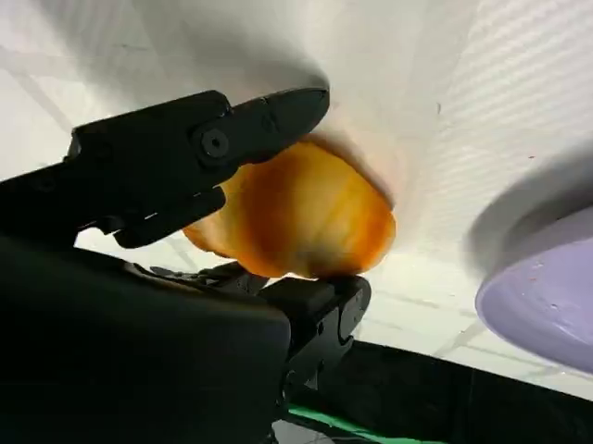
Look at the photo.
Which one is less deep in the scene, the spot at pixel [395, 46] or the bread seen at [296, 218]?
the spot at pixel [395, 46]
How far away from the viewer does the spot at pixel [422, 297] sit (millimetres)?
about 256 mm
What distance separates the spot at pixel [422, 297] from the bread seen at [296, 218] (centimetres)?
about 16.3 cm
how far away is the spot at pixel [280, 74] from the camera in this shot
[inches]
about 4.7 in
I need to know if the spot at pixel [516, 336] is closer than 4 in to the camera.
no
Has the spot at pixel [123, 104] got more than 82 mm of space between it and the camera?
yes
